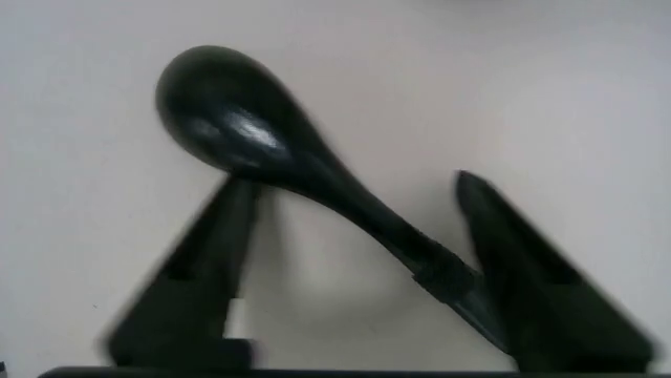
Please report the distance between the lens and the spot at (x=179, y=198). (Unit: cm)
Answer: roughly 11.3 centimeters
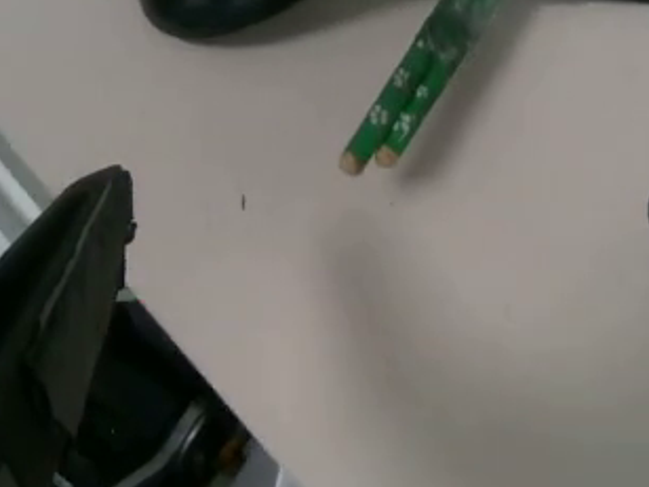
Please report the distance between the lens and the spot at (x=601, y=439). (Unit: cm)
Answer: roughly 18.9 centimeters
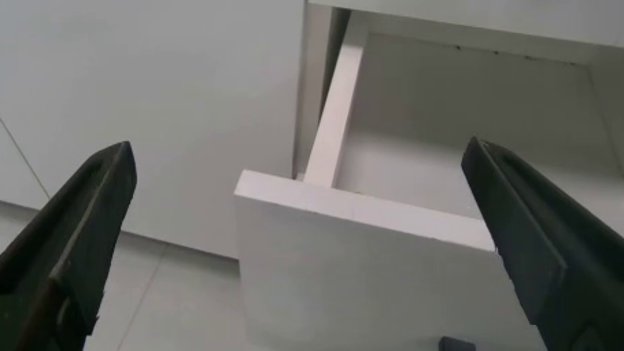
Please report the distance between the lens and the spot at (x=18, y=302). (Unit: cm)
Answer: roughly 7.0 centimeters
